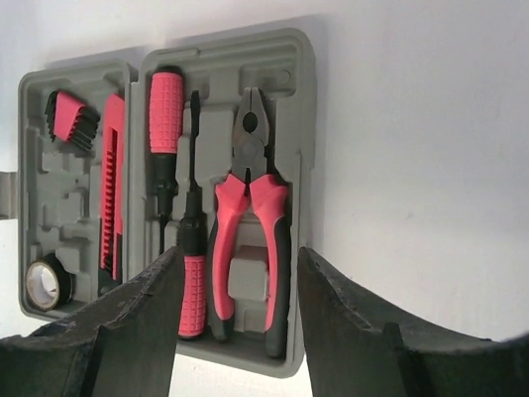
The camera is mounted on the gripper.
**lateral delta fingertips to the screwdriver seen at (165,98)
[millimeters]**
50 mm left

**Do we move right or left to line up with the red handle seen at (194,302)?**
Left

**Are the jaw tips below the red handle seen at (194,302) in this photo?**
No

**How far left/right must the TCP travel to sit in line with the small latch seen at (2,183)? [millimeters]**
200 mm left

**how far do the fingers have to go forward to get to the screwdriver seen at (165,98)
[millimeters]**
Around 137 mm

